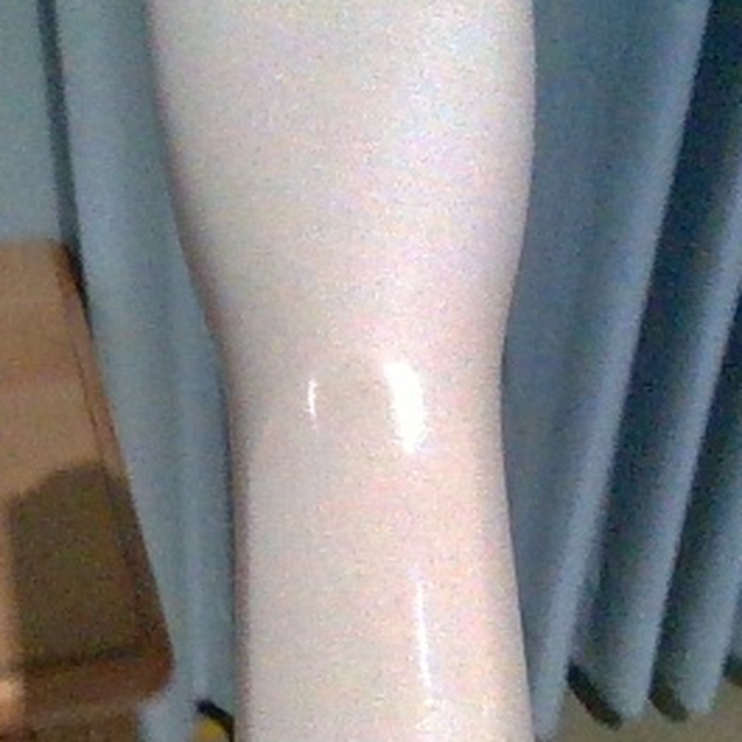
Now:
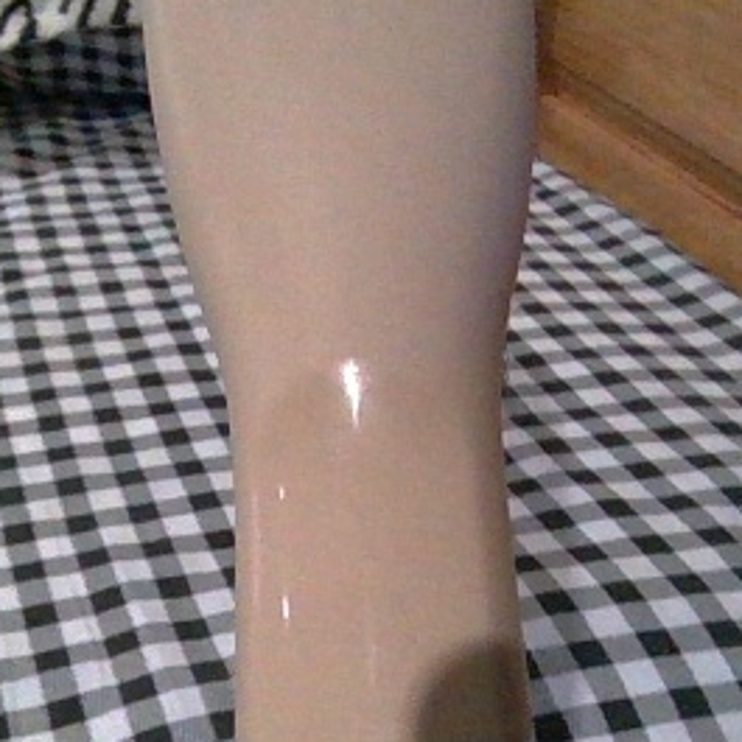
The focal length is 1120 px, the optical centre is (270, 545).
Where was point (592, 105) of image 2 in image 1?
hidden
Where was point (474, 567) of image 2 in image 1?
moved
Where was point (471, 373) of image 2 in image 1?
moved
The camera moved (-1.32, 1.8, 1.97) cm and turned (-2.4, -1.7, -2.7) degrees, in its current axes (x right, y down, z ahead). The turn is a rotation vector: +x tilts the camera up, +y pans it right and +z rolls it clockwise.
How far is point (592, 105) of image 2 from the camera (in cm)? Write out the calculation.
Match in image 1: hidden, so can't triangulate
Depth by eye ≈ 64.0 cm
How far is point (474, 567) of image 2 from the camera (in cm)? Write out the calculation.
Match in image 1: it moved, so can't triangulate
Depth by eye ≈ 8.4 cm
